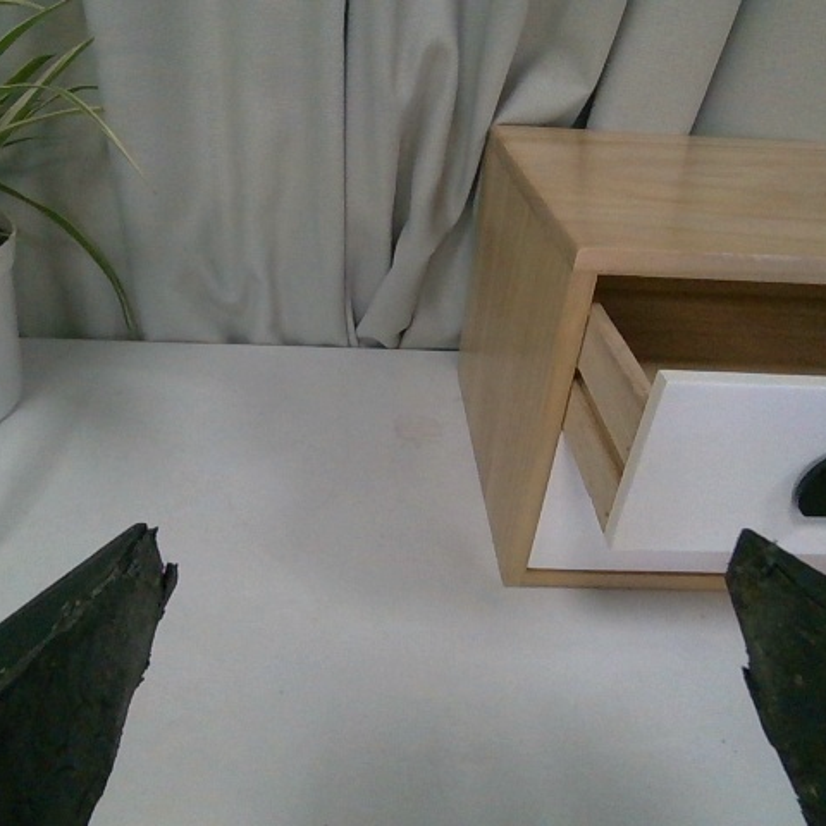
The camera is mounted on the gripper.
- Is the drawer seen at (754, 467) right of the gripper or left of it?
= right
- I need the approach-axis distance from the fingertips to the drawer seen at (754, 467). Measure in millimetres.
= 126
